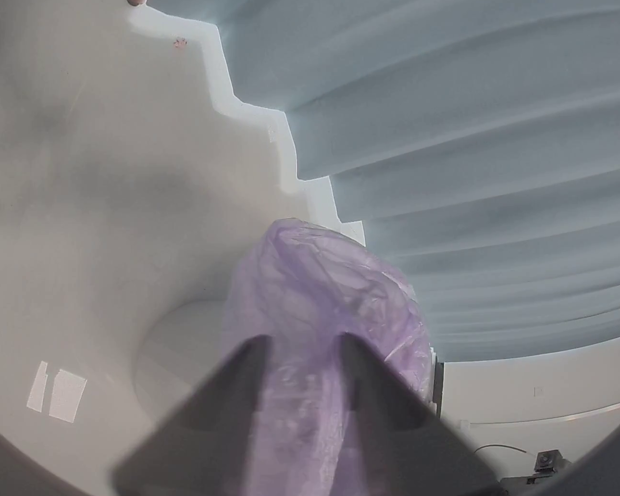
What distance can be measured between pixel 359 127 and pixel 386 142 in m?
0.056

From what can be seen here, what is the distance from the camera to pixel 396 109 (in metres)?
0.364

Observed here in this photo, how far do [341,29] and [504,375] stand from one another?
2.644 meters

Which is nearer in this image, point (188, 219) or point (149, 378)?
point (149, 378)

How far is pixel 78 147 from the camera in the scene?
185 millimetres

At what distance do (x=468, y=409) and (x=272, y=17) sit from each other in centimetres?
277.8

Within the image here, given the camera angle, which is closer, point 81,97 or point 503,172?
point 81,97

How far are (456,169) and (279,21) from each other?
0.421 metres

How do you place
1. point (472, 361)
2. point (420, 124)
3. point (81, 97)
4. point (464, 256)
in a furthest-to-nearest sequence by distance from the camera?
point (472, 361)
point (464, 256)
point (420, 124)
point (81, 97)

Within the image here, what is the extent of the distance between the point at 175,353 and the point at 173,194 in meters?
0.201

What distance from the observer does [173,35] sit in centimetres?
26.8

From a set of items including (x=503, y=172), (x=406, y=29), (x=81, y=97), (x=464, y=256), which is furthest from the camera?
(x=464, y=256)

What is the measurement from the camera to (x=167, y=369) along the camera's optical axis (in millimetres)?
262

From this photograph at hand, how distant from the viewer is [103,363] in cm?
20.2

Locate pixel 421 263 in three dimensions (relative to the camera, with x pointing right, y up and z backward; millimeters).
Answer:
(377, -58, -814)

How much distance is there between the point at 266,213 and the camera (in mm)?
439

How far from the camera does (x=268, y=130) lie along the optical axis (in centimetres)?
45.6

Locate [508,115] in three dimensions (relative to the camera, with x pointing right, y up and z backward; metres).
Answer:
(0.302, 0.186, -0.280)

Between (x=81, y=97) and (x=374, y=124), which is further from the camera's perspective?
(x=374, y=124)

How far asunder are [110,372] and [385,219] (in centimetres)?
68.1

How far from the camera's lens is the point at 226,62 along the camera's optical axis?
31.8 centimetres

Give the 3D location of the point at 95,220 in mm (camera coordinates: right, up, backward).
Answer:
(-223, 21, -207)

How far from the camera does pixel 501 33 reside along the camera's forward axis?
243mm
